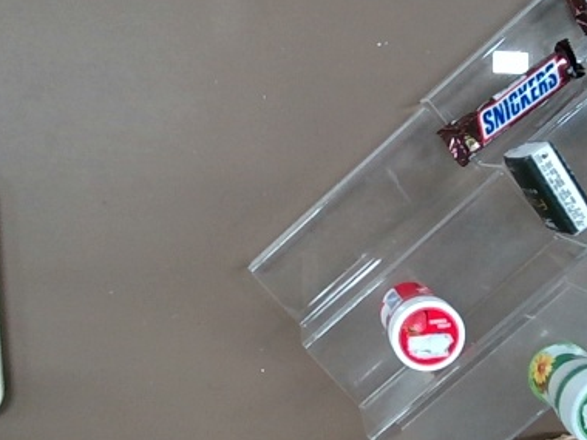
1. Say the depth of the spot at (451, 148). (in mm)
Roughly 521 millimetres from the viewpoint.
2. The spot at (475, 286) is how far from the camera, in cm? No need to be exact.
I'd say 59 centimetres.
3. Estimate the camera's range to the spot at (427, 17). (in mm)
571 millimetres, roughly.
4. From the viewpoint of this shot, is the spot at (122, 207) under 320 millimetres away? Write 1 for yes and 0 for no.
0
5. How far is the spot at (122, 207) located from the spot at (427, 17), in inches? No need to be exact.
The distance is about 13 inches.
